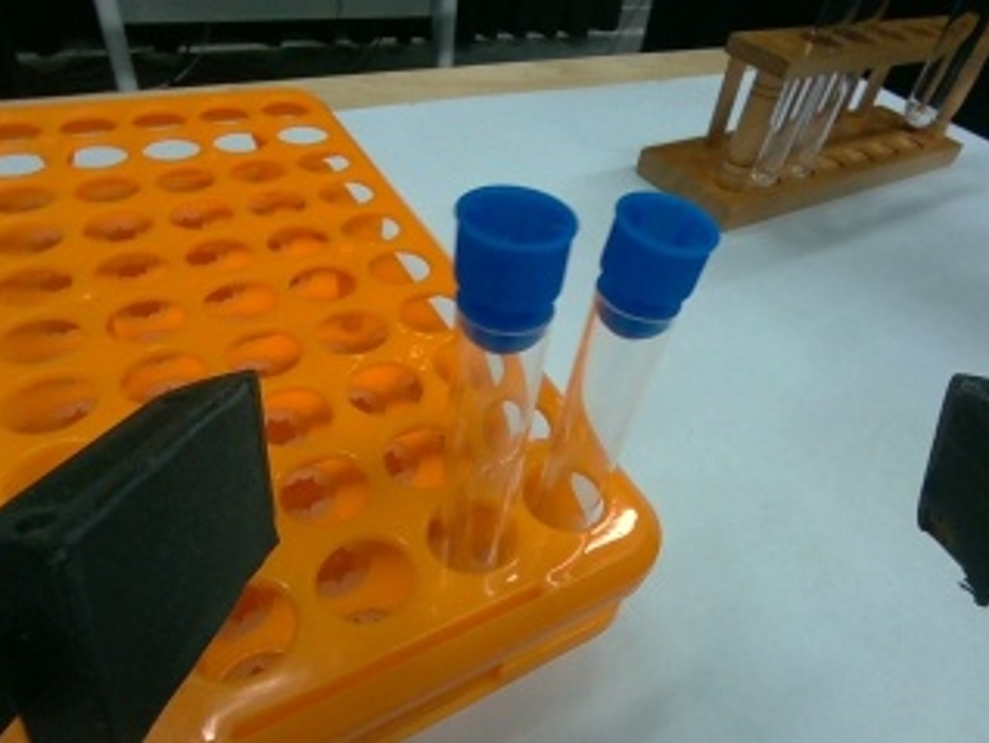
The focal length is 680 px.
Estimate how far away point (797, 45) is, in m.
0.305
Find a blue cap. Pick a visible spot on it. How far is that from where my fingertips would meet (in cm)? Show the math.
Where the fingertips would meet: pixel (589, 418), depth ≈ 11.4 cm
Blue cap: pixel (660, 240), depth ≈ 10.0 cm
Forward = object depth − fingertip depth = 10.0 − 11.4 = -1.4 cm
Right of the fingertips ≈ 0.9 cm
Down from the fingertips ≈ -2.7 cm
Distance = √(forward² + right² + down²) = √((-1.4)² + 0.9² + (-2.7)²) = 3.2 cm
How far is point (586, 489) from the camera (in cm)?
13.9
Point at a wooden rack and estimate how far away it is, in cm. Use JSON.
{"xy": [878, 150], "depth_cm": 42.7}
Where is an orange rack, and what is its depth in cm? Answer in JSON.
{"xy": [185, 237], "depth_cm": 19.4}
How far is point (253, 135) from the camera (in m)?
0.247
